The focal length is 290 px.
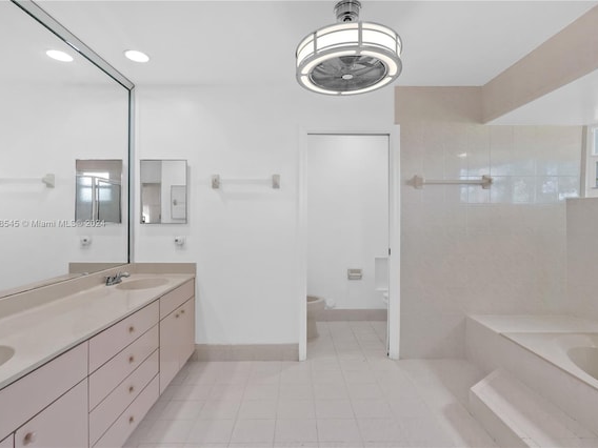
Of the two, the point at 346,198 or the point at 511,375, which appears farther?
the point at 346,198

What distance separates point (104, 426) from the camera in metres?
1.36

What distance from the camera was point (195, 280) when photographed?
2595 mm

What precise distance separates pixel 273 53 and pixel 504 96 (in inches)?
72.9

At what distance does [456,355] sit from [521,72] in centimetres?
239

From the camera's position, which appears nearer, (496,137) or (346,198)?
(496,137)

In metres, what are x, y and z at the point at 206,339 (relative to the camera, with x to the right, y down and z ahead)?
(-0.82, 1.04, 2.62)

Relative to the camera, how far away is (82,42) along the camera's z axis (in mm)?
1997

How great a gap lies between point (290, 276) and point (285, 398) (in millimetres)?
947

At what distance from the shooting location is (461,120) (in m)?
2.57

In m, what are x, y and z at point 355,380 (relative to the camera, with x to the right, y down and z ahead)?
(0.45, 1.25, 2.29)

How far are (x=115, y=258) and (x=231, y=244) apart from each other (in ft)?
3.00

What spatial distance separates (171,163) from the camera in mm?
2563

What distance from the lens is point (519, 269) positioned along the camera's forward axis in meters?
2.56

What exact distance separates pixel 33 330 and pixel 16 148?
0.96 m

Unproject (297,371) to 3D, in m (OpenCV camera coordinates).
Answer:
(-0.01, 1.24, 2.42)

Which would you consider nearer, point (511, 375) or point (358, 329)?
point (511, 375)

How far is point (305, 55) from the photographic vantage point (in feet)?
4.57

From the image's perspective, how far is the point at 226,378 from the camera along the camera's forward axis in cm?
233

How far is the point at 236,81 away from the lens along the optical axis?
2.51 metres

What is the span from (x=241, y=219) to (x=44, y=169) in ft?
4.38

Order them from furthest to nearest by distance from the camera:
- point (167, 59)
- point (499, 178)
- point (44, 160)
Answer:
point (499, 178) → point (167, 59) → point (44, 160)

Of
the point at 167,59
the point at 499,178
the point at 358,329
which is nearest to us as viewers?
the point at 167,59
